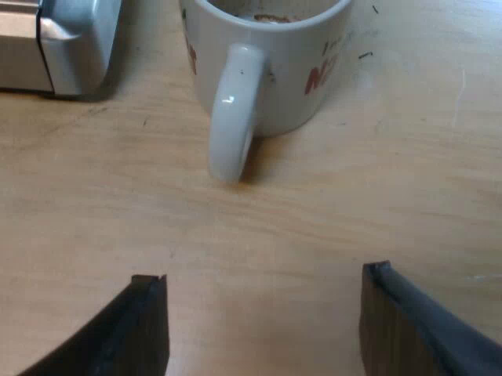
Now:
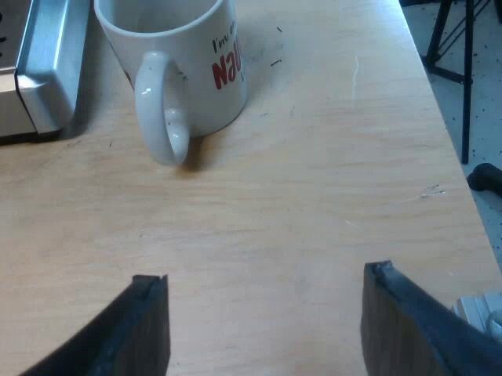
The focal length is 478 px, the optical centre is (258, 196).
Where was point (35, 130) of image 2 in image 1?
[52, 89]
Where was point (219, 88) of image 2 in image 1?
[306, 94]
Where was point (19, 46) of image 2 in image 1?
out of view
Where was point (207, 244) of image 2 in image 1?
[252, 286]
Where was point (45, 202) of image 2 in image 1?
[54, 185]
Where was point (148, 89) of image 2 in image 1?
[233, 98]
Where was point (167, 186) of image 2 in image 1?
[211, 197]
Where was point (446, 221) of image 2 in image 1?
out of view
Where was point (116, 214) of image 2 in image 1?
[144, 221]
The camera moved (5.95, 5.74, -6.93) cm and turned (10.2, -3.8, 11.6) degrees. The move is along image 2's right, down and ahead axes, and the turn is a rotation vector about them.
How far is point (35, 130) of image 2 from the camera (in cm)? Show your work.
In image 1: (52, 89)
Lens distortion: small
With the camera's turn undone = (52, 89) rotated by (-10.2, 3.8, -11.6) degrees = (83, 215)
Disparity in y = 215 - 130 = 85 px
Pixels from centre = 215 - 196 = 19 px
Depth = (focal length * move down - pixels from centre * move ahead) / disparity = (478 * 5.74 - 19 * (-6.93)) / 85 = (2743.72 - (-131.67)) / 85 = 2875.39 / 85 = 33.8 cm
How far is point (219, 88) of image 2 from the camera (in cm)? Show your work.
In image 1: (306, 94)
Lens distortion: small
With the camera's turn undone = (306, 94) rotated by (-10.2, 3.8, -11.6) degrees = (324, 169)
Disparity in x = 324 - 219 = 105 px
Pixels from centre = 324 - 258 = 66 px
Depth = (focal length * move right - pixels from centre * move ahead) / disparity = (478 * 5.95 - 66 * (-6.93)) / 105 = (2844.1 - (-457.38)) / 105 = 3301.48 / 105 = 31.4 cm
